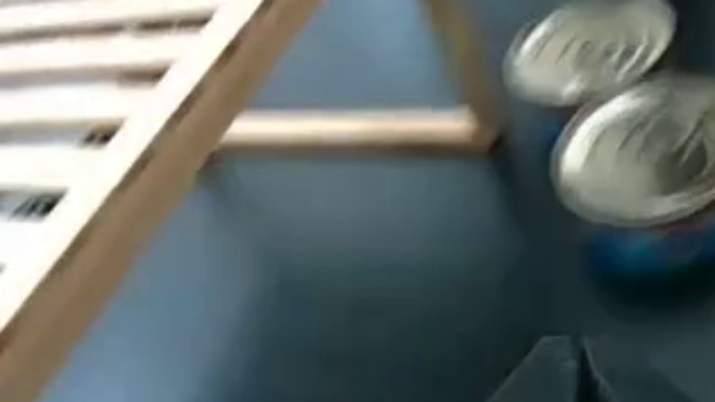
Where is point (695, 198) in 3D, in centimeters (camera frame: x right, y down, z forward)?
(13.8, -0.1, 28.2)

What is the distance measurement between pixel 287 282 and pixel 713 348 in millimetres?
229

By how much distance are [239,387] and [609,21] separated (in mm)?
269

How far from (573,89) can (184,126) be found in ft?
0.657

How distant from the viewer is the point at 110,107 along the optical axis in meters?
0.248

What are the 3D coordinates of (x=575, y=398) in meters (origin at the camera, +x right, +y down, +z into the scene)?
(0.025, 0.022, 0.079)

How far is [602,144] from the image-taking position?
0.321 metres

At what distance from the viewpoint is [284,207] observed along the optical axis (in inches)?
18.15

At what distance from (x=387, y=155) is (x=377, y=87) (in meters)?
0.073

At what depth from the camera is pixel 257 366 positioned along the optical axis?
383 mm

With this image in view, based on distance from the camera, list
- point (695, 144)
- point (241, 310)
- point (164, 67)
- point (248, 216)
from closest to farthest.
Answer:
1. point (164, 67)
2. point (695, 144)
3. point (241, 310)
4. point (248, 216)

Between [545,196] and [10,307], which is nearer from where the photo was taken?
[10,307]

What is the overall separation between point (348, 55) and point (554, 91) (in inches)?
8.65

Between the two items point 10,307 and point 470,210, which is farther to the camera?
point 470,210

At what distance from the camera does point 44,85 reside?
28.7cm

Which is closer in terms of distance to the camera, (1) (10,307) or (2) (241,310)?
(1) (10,307)

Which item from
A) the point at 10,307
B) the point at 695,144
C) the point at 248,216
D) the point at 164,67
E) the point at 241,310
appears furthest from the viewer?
the point at 248,216

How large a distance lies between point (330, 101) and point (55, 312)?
33.6cm

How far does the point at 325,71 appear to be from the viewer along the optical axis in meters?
0.549

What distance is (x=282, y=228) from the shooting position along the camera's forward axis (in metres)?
0.449

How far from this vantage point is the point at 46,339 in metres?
0.202

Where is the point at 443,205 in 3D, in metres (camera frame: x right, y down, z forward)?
(0.048, 0.003, 0.404)

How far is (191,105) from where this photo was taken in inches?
9.49
